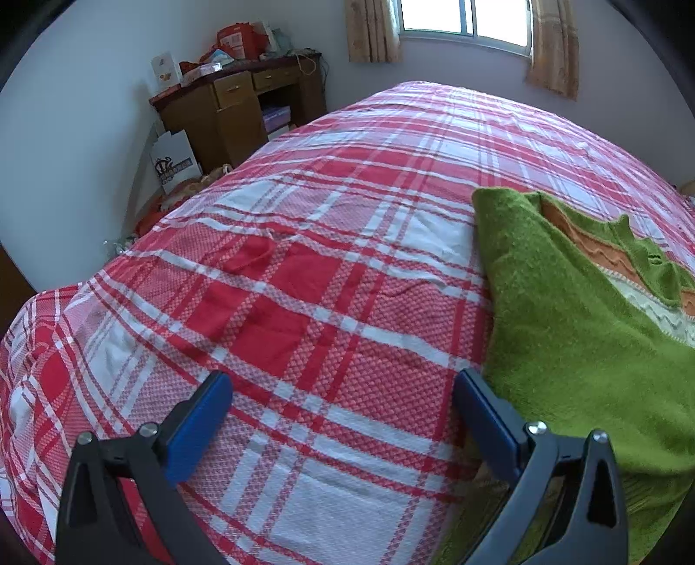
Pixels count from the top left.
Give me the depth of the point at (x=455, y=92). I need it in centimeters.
Its depth is about 63.3 centimeters.
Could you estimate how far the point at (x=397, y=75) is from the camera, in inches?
It's about 52.3 inches away.
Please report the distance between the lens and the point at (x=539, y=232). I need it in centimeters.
Looks like 10.8 centimeters.
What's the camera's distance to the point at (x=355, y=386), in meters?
That's 0.098 meters.
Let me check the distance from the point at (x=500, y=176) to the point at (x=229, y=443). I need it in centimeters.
My estimate is 29.3 centimeters.
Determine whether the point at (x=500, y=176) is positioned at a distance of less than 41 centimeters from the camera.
Yes
